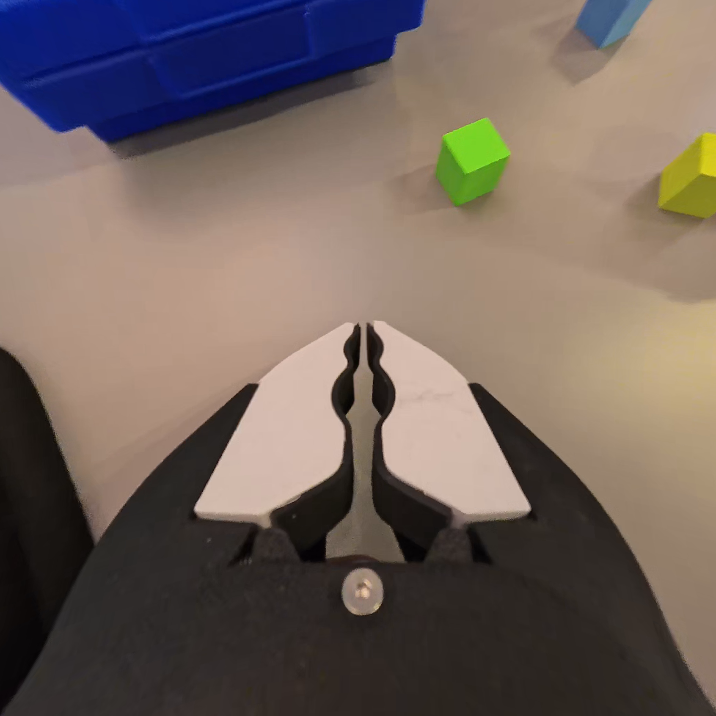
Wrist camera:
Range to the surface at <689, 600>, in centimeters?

14.0

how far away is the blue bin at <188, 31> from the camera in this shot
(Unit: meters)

0.154

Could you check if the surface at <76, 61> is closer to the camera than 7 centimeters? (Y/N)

N.

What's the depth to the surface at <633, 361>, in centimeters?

16.4

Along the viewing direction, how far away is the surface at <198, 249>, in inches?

7.4

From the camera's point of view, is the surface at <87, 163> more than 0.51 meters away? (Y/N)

N.

